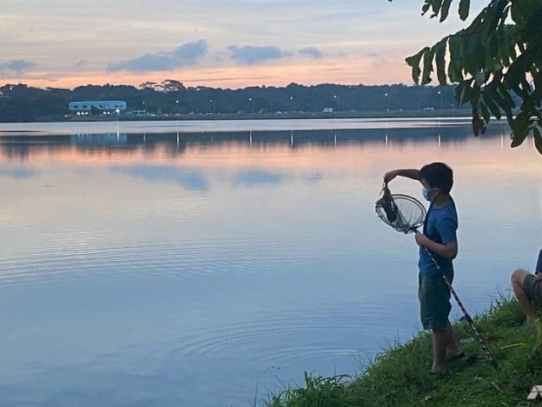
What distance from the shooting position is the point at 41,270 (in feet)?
33.0

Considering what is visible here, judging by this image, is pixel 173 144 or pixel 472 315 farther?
pixel 173 144

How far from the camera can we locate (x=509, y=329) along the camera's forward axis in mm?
6161

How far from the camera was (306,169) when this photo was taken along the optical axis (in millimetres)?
22792

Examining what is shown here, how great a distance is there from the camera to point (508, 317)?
6.54 metres

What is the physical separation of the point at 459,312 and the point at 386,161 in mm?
17819

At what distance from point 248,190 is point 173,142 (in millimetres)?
25369

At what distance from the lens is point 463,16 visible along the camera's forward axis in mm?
3706

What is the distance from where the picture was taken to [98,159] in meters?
29.1

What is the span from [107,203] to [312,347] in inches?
388

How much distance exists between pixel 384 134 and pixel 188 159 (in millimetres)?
21669

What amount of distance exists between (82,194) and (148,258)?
25.5 ft

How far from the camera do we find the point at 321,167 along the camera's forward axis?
924 inches

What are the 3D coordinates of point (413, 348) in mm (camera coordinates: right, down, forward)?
(966, 984, 5783)

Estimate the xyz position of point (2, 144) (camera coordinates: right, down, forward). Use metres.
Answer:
(-12.84, -2.80, 40.74)

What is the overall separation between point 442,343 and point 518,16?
229 cm

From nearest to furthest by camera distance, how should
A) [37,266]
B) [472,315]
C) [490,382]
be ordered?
[490,382]
[472,315]
[37,266]

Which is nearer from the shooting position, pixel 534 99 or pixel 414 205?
pixel 534 99

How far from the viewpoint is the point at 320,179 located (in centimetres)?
1973

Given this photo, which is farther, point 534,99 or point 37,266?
point 37,266

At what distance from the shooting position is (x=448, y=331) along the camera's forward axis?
529 cm

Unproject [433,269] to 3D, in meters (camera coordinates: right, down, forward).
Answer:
(0.96, 0.38, 4.99)

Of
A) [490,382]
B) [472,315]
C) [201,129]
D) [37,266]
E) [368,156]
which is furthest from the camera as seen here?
[201,129]
